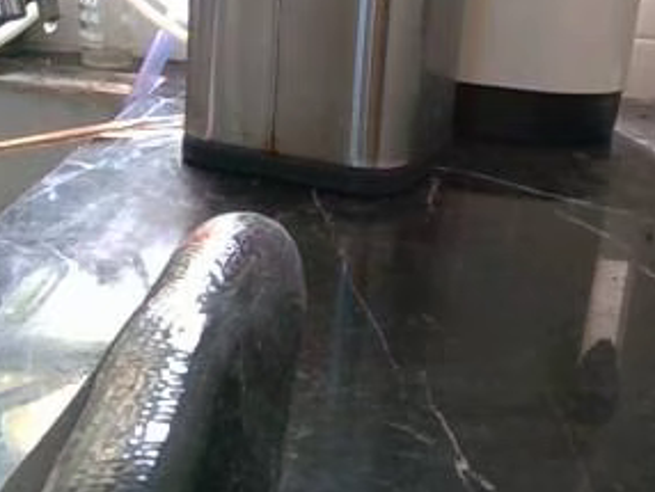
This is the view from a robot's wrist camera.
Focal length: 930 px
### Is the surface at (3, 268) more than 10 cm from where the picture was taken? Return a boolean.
true

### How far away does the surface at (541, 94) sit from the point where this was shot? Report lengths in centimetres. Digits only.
49.3

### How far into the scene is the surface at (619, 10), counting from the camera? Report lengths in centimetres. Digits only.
49.2

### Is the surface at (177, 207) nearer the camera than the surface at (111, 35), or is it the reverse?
surface at (177, 207)

